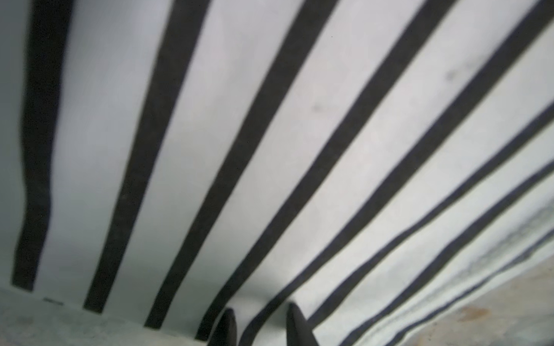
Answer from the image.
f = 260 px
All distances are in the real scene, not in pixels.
Prompt: dist the point at (456, 238) to the point at (513, 298)? No need to be exact.
Response: 0.06 metres

Prompt: Work out which of the point at (456, 238) and the point at (92, 179) is closer to the camera.
Response: the point at (92, 179)

Prompt: Give an estimate of the distance between the point at (92, 179) and the point at (5, 25). No need to be exact.
Response: 0.03 metres

Prompt: how much farther is the point at (145, 340) compared to the point at (5, 25)
No need to be exact.
Response: 0.06 metres

Prompt: How far is the point at (513, 298) from me, looking through this camera? No need to be exact.
Response: 0.11 metres

